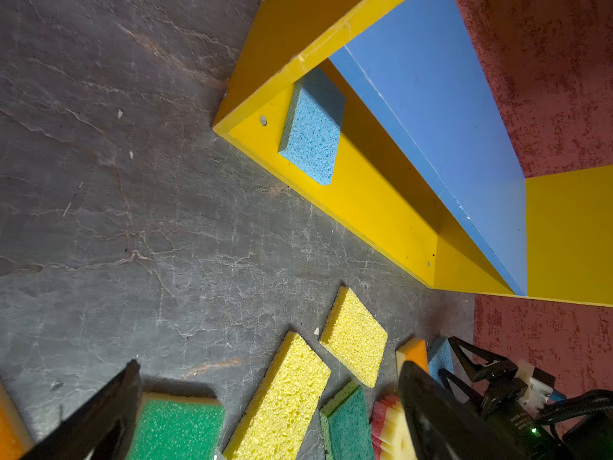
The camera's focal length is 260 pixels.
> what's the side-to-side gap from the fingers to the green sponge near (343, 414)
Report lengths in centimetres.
Right: 9.1 centimetres.
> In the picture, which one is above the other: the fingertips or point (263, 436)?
The fingertips.
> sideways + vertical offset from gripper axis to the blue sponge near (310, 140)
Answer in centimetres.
Right: 4.9 centimetres, up: 4.0 centimetres.
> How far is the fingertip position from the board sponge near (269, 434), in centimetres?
~20.3 centimetres.
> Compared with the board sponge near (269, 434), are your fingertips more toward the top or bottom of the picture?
Top.
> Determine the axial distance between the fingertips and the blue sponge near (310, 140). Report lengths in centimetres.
~24.4 centimetres.
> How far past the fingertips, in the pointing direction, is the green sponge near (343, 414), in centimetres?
~12.4 centimetres.
